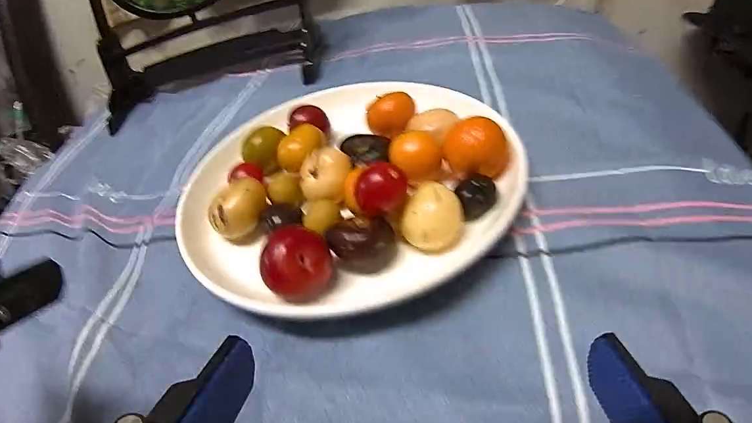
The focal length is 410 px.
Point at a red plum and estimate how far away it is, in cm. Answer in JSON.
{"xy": [294, 262], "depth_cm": 20.6}
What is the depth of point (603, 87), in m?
0.370
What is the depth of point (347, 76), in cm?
46.8
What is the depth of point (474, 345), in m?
0.203
